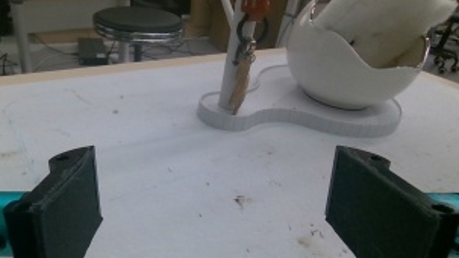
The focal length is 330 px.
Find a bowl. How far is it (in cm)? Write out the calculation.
Pixel: (350, 85)
Edges: (293, 28), (406, 87)
Apparent span = √((406 - 293)² + (87 - 28)²) = 127 px
True span ≈ 12.5 cm
Depth = focal length × true span / apparent span = 330 × 12.5 / 127 = 32.5 cm
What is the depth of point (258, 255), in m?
0.197
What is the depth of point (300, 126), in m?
0.340
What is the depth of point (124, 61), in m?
2.058
